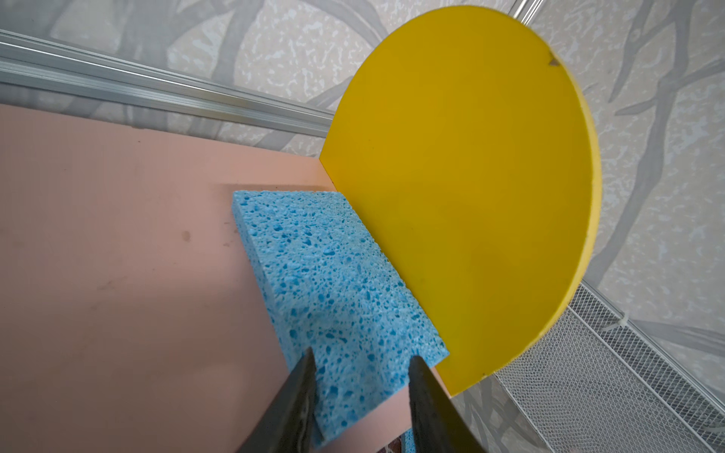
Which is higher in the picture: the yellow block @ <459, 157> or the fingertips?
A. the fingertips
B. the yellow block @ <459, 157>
B
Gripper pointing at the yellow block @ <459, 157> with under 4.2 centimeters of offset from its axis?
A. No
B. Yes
A
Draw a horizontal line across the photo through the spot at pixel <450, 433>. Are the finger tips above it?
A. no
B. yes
B
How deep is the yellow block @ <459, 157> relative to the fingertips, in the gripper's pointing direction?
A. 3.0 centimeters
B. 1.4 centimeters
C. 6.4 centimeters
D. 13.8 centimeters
C
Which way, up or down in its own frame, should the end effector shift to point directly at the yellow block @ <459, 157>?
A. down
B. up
B
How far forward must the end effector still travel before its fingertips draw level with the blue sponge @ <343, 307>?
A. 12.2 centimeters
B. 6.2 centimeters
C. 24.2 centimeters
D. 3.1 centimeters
D
